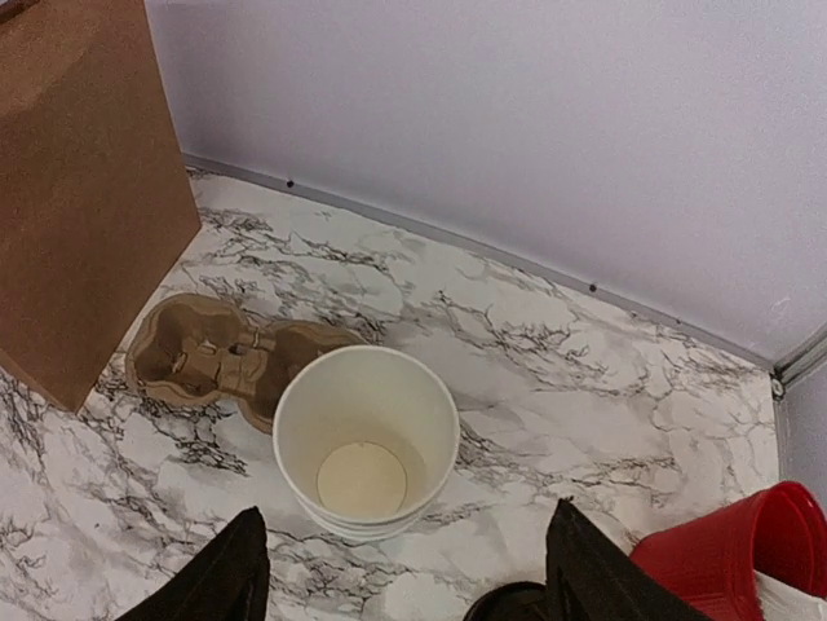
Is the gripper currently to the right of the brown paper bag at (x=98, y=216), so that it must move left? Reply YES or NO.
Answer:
YES
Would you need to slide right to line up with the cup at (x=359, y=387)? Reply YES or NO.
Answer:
NO
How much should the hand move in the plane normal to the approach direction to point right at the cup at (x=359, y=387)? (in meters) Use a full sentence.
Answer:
The sideways and vertical offset from the gripper's axis to the cup at (x=359, y=387) is 0.024 meters to the left and 0.058 meters down.
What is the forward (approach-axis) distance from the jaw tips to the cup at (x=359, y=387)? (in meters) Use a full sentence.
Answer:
The fingertips would come level with the cup at (x=359, y=387) after a forward move of 0.136 meters.
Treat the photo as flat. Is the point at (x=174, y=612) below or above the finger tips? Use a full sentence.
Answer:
The point at (x=174, y=612) appears below the finger tips in the photo.
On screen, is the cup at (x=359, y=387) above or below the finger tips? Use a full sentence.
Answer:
In the image, the cup at (x=359, y=387) is above the finger tips.
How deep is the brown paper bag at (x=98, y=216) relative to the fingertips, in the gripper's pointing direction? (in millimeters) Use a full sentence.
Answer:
For the fingertips to be even with the brown paper bag at (x=98, y=216), the arm must advance 260 millimeters.
